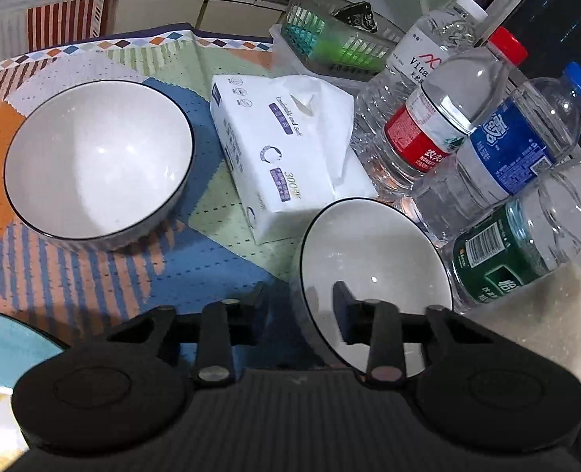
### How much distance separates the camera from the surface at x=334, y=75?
0.271m from the camera.

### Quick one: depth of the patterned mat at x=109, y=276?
Approximately 0.161m.

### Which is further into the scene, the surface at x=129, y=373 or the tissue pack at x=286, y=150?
The tissue pack at x=286, y=150, it's more distant.

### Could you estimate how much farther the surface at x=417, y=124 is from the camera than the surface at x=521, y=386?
Approximately 0.172m.

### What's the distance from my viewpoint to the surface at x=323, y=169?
0.193m, roughly.

